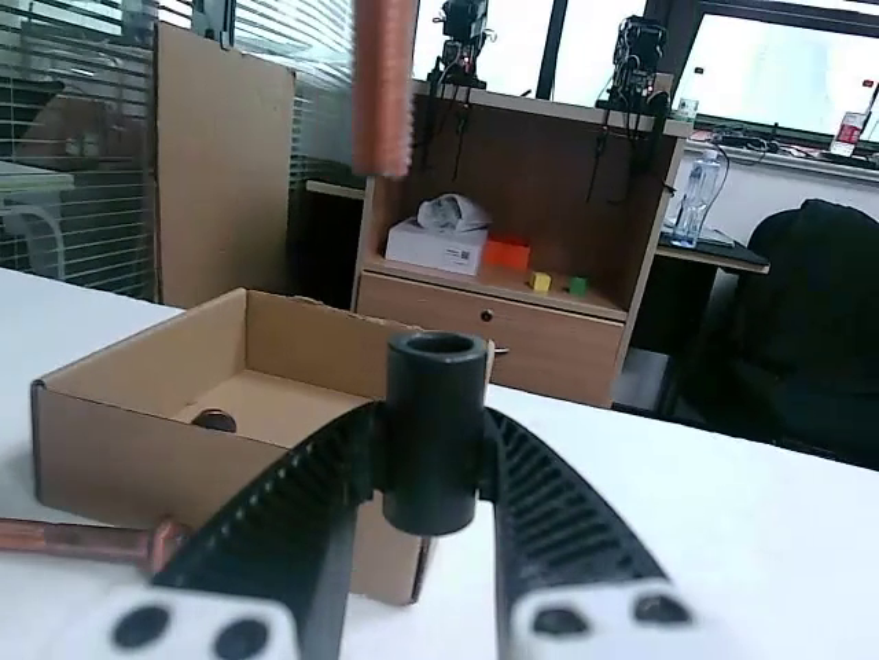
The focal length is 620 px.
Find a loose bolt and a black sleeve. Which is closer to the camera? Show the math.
Loose bolt: pixel (83, 541), depth ≈ 20.9 cm
Black sleeve: pixel (436, 428), depth ≈ 11.6 cm
Depths: 11.6 < 20.9
Closer to the camera: black sleeve
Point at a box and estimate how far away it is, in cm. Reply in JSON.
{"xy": [206, 371], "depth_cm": 33.6}
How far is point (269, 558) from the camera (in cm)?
8.6
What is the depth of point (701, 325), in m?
1.878
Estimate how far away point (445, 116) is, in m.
1.278
